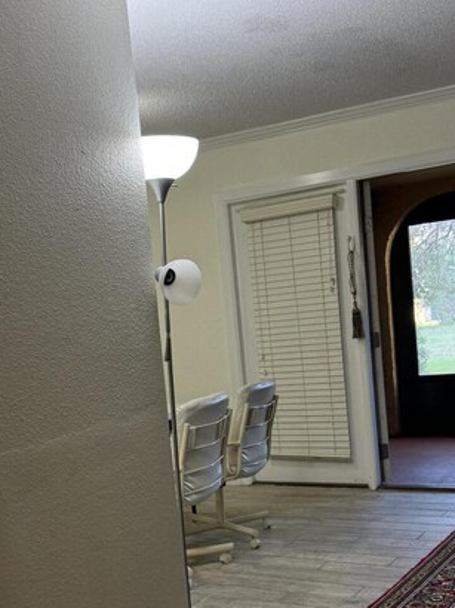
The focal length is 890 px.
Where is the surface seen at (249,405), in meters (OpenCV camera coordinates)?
(0.12, 0.57, 5.00)

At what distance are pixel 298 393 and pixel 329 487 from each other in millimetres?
705

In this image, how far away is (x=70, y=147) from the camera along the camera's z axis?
2718 mm

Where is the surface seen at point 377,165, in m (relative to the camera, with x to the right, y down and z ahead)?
(0.98, -0.90, 6.10)

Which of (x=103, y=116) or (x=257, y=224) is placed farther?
(x=257, y=224)

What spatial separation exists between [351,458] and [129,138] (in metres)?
3.85

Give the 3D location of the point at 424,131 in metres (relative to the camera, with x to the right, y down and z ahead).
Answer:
(1.25, -1.09, 5.94)

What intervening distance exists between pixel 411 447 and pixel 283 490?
2.13 meters

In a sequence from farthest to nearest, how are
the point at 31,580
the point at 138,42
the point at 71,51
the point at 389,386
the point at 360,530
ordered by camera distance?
the point at 389,386 > the point at 360,530 > the point at 138,42 > the point at 71,51 > the point at 31,580

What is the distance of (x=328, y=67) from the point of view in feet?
16.4

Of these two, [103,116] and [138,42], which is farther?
[138,42]

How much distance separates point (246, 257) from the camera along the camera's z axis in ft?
21.8

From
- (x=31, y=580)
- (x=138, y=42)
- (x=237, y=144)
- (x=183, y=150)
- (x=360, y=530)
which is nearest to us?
(x=31, y=580)

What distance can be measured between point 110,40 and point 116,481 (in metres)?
1.41

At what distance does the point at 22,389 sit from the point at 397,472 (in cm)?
496

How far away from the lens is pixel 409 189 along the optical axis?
27.8 feet

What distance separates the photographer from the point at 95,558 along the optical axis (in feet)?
8.54

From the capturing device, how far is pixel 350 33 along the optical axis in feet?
14.5

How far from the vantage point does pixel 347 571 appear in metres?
4.28

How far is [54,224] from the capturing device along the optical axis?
103 inches

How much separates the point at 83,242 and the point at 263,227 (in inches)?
155

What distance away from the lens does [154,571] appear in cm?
287
